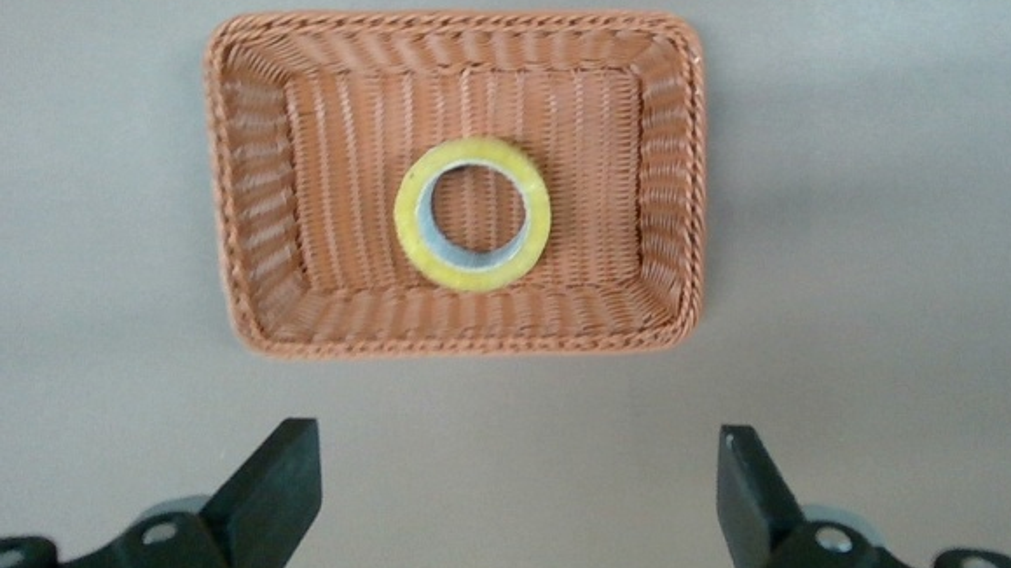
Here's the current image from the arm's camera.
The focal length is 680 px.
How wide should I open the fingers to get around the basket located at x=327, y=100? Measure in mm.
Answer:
~243 millimetres
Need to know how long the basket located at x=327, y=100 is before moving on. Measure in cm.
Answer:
~34.4 centimetres
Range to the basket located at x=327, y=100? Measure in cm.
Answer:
~51.9 centimetres
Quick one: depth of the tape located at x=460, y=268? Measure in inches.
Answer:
~19.9 inches
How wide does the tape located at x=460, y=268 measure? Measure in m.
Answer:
~0.114 metres
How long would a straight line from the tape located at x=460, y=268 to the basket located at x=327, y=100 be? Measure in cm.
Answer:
~16.5 centimetres
